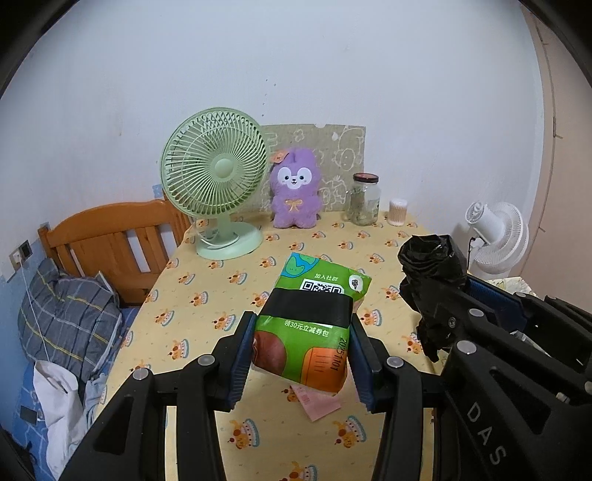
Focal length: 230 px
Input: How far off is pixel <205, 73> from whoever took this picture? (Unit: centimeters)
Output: Approximately 45.2 cm.
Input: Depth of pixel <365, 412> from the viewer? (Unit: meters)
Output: Approximately 0.214 m.
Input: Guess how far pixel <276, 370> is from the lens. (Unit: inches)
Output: Approximately 3.7 in.
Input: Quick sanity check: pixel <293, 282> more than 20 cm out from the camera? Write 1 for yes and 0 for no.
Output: 0
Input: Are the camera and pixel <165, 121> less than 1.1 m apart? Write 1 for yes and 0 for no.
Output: 1
